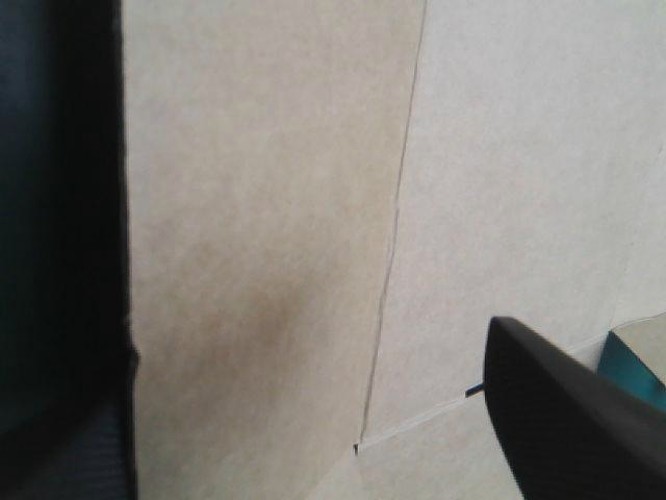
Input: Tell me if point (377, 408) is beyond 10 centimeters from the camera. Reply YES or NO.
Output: YES
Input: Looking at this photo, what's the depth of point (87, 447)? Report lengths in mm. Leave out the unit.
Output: 77
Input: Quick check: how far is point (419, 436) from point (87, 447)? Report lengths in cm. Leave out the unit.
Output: 18.1
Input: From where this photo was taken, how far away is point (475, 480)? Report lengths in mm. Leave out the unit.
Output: 281
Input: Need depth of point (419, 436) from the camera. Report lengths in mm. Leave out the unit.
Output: 229
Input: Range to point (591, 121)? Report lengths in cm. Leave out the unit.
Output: 21.8
